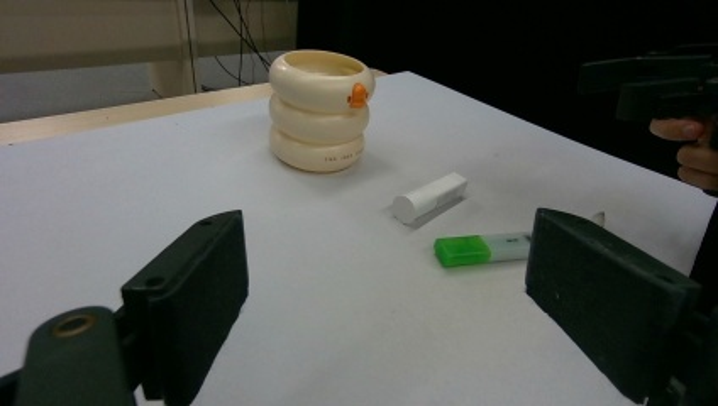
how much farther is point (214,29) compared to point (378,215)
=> Point (214,29) is farther by 126.3 cm.
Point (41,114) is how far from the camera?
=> About 166.9 cm.
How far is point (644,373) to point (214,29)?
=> Estimated: 185.7 cm.
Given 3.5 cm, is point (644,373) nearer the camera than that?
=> no
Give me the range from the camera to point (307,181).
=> It's about 36.4 cm away.
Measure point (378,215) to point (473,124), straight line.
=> Straight line: 28.9 cm.
